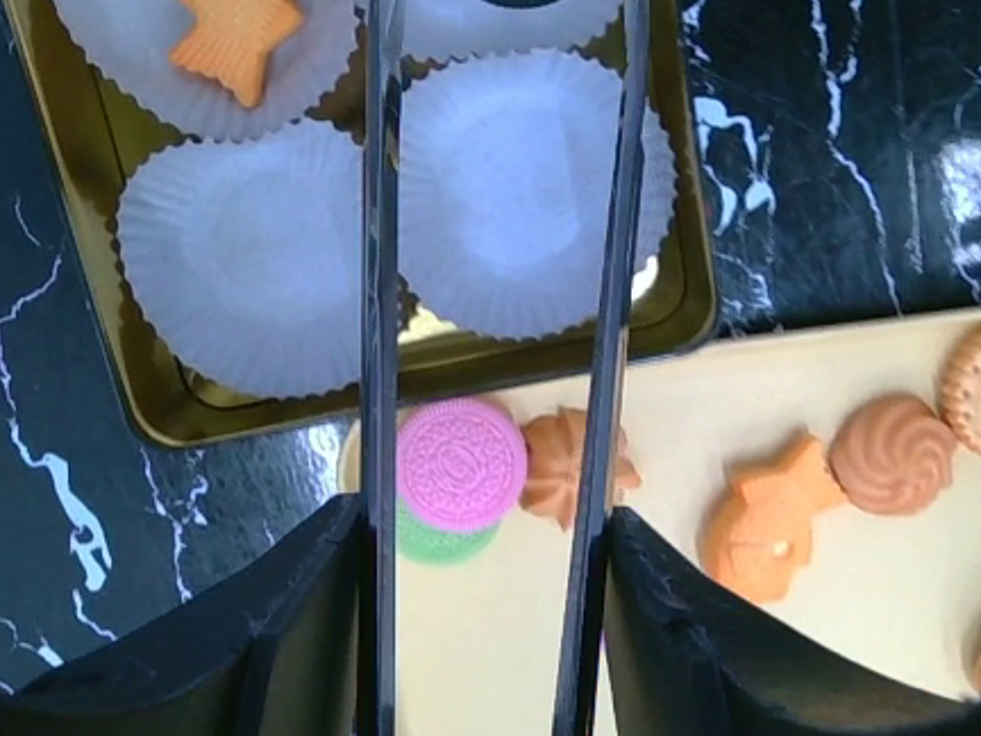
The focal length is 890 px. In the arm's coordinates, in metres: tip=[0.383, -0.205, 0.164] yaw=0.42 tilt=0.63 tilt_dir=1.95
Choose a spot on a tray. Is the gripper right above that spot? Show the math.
Tray: pixel (103, 135)
Going straight down, the gripper lands at: (480, 386)
Error right in the picture ≈ -0.113 m
Error up in the picture ≈ 0.068 m
Picture right, in the arm's axes = (cos(yaw), sin(yaw)) = (cos(0.42), sin(0.42)) = (0.913, 0.408)
Picture up, in the arm's axes = (-sin(yaw), cos(yaw)) = (-0.408, 0.913)
Move = error right · picture right + error up · picture up = -0.113 · (0.913, 0.408) + 0.068 · (-0.408, 0.913) = (-0.131, 0.016) m
Goal = tip + move = (0.383, -0.205) + (-0.131, 0.016) = (0.252, -0.189) m
Distance to move = √((-0.131)² + 0.016²) = 0.132 m
Lined up (within 0.02 m)? 0.132 ≥ 0.02, so no
